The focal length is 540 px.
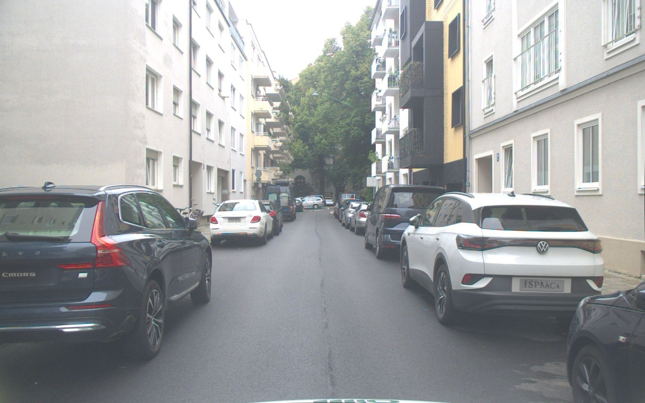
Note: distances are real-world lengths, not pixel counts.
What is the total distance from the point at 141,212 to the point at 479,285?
3730mm

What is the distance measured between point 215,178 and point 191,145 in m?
5.61

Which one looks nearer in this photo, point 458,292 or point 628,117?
point 458,292

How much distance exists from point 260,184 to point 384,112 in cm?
1363

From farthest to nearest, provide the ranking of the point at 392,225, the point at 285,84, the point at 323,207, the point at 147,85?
1. the point at 323,207
2. the point at 285,84
3. the point at 147,85
4. the point at 392,225

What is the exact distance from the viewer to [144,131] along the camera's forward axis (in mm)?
19105

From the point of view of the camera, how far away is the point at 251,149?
44.4m

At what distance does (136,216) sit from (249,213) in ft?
39.9

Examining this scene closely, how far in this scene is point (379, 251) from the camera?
14411mm

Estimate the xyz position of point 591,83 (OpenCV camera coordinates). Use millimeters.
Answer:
(5465, -2266, 11230)

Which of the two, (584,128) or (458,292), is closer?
(458,292)

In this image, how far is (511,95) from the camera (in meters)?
16.1

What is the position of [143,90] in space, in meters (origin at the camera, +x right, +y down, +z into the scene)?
(-6.47, -3.61, 19.05)

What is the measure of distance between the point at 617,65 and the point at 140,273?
9831 mm

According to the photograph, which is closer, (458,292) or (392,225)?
(458,292)

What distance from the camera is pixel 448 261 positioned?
678 centimetres

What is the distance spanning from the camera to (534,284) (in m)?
5.95

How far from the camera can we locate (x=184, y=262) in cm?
655

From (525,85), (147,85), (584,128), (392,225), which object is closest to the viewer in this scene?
(584,128)

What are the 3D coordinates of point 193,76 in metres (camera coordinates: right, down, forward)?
(-6.45, -5.60, 26.04)

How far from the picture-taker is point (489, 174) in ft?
64.2

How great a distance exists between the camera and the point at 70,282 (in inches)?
176

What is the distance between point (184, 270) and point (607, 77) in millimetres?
8963
